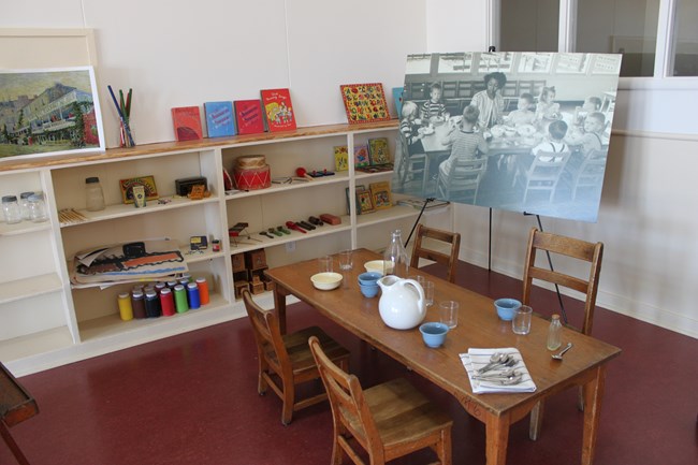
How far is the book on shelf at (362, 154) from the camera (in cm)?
471.1
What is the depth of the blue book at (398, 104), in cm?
479.7
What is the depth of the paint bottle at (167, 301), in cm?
383.2
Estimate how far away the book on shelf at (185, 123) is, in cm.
388.9
